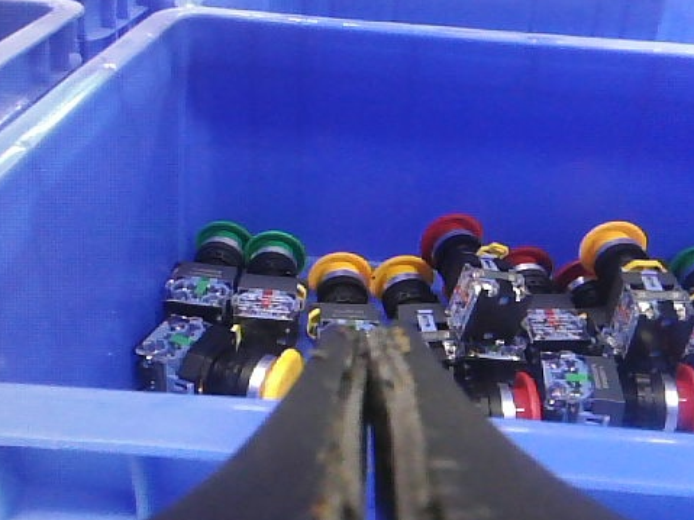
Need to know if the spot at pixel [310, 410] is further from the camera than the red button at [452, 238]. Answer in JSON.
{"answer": false}

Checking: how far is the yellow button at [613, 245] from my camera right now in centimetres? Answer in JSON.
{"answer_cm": 41.4}

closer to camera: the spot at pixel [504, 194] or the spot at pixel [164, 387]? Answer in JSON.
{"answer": "spot at pixel [164, 387]"}

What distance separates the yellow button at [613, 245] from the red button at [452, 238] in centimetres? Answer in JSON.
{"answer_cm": 9.4}

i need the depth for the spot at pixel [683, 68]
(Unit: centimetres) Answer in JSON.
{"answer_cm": 40.9}

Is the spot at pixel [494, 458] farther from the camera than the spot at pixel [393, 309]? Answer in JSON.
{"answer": false}

